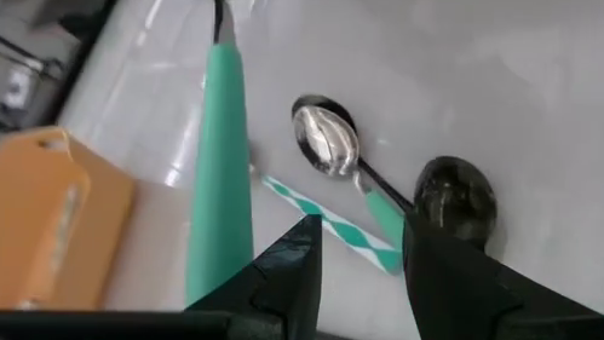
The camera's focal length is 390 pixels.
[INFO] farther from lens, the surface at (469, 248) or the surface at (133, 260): The surface at (133, 260)
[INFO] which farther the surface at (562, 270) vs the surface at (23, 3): The surface at (23, 3)
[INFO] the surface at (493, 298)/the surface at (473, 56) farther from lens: The surface at (473, 56)
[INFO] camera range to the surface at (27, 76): 256.1 cm
